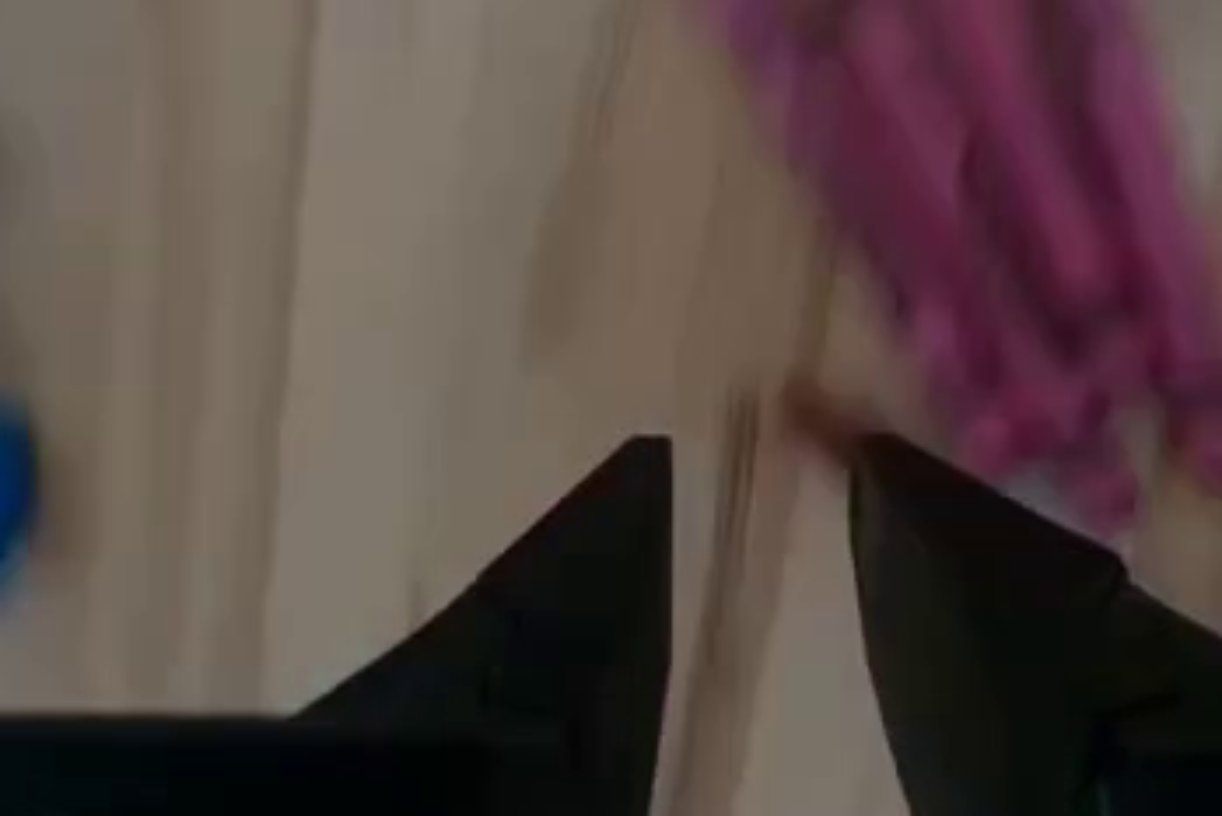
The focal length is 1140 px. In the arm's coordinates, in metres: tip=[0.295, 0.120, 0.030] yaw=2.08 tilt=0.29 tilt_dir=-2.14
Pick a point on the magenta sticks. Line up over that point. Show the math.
Magenta sticks: pixel (1006, 232)
Going straight down, the gripper lands at: (796, 436)
Error right in the image ≈ 0.023 m
Error up in the image ≈ 0.025 m
Image right, in the arm's axes = (cos(yaw), sin(yaw)) = (cos(2.08), sin(2.08)) = (-0.487, 0.873)
Image up, in the arm's axes = (-sin(yaw), cos(yaw)) = (-0.873, -0.487)
Move = error right · image right + error up · image up = 0.023 · (-0.487, 0.873) + 0.025 · (-0.873, -0.487) = (-0.033, 0.008) m
Target = tip + move = (0.295, 0.120) + (-0.033, 0.008) = (0.262, 0.128) m
Length of the move = √((-0.033)² + 0.008²) = 0.034 m
Lined up to begin with (within 0.02 m)? 0.034 ≥ 0.02, so no
